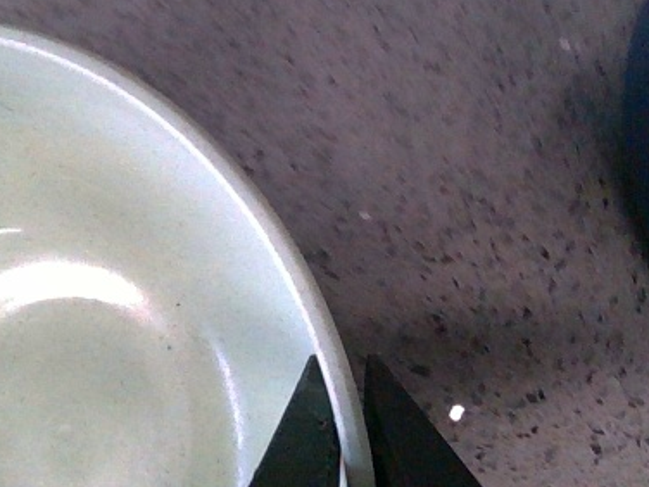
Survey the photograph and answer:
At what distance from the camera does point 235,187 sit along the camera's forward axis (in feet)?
0.28

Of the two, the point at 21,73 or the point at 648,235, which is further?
the point at 648,235

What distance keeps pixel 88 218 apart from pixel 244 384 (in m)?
0.04

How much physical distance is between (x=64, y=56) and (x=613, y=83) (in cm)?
12.9

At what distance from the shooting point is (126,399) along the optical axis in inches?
5.37

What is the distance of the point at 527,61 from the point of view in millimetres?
167

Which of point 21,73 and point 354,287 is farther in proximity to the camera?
point 354,287

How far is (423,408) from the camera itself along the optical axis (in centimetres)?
15.5

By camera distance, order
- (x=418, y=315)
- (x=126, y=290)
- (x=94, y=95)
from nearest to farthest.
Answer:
(x=94, y=95) → (x=126, y=290) → (x=418, y=315)

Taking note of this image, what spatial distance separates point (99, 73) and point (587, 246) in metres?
0.12

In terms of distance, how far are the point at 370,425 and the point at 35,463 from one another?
0.284ft

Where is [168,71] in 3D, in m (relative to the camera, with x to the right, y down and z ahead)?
(-0.042, -0.046, 0.181)

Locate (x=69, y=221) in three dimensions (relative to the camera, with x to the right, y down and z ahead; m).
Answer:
(-0.050, -0.004, 0.132)

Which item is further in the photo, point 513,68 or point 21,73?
point 513,68

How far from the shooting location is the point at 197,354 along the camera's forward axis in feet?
0.44

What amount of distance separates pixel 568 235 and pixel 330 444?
9.8cm

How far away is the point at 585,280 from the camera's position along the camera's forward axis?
155 mm

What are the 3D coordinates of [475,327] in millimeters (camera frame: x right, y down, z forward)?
(33, 19, 157)

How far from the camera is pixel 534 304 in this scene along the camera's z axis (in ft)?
0.51

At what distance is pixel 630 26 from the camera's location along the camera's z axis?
6.51 inches

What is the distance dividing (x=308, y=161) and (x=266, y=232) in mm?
87

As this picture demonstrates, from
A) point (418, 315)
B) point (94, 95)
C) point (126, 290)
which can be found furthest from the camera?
point (418, 315)

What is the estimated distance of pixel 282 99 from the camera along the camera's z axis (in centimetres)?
17.5
